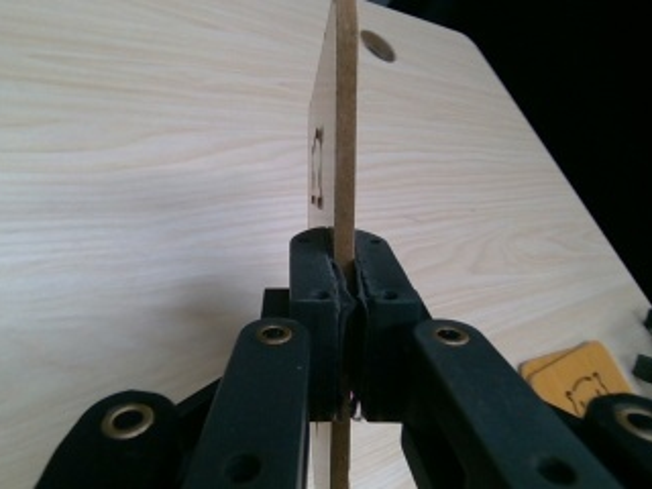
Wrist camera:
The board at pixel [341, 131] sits 9 centimetres from the camera.
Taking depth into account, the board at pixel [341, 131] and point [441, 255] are 30 centimetres apart.
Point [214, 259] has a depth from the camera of 25 centimetres.
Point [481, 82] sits 62 centimetres from the camera.
